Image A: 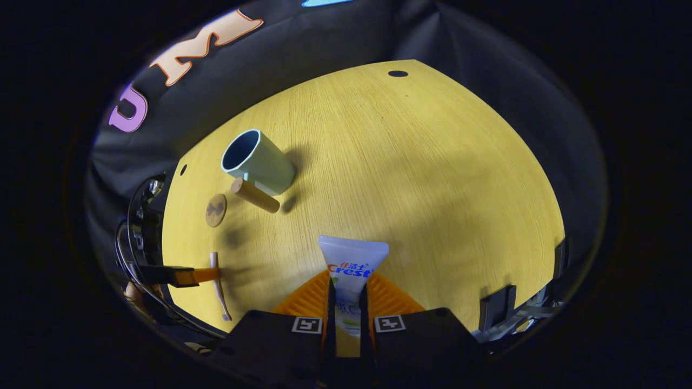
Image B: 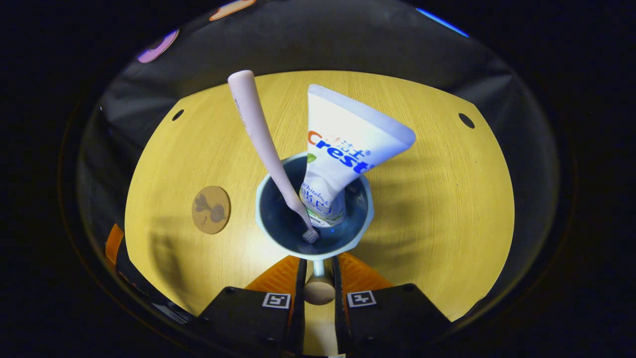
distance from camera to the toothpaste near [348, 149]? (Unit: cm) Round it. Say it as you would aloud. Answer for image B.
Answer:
six centimetres
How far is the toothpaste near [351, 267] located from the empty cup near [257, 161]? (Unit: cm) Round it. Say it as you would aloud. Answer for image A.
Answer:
eighteen centimetres
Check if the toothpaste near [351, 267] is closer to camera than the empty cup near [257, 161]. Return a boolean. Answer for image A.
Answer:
true
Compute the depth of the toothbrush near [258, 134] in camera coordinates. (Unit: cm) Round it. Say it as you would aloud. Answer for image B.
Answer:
eight centimetres
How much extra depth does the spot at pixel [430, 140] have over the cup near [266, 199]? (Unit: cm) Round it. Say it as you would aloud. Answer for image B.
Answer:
twelve centimetres
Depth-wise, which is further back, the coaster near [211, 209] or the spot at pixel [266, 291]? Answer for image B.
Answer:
the coaster near [211, 209]
